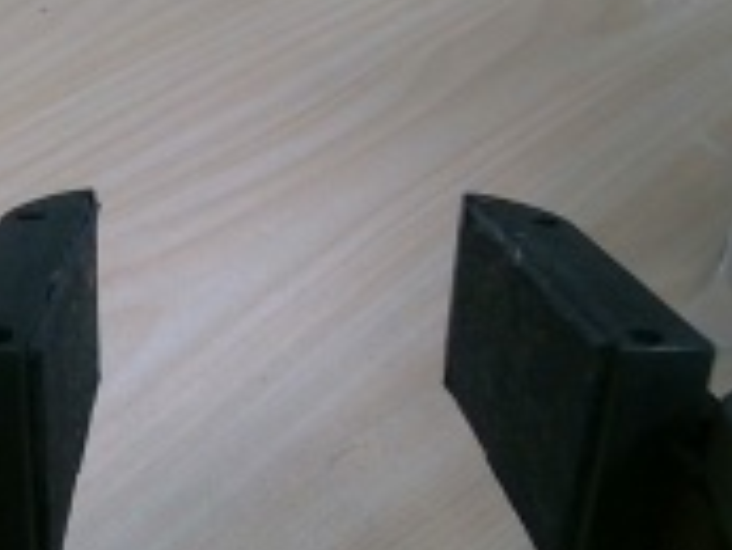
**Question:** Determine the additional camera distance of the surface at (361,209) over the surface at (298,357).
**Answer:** 1.4 inches

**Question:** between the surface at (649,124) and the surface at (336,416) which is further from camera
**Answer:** The surface at (649,124)

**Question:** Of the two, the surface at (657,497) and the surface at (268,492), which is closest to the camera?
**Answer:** The surface at (657,497)

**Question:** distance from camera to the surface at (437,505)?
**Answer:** 8.4 inches

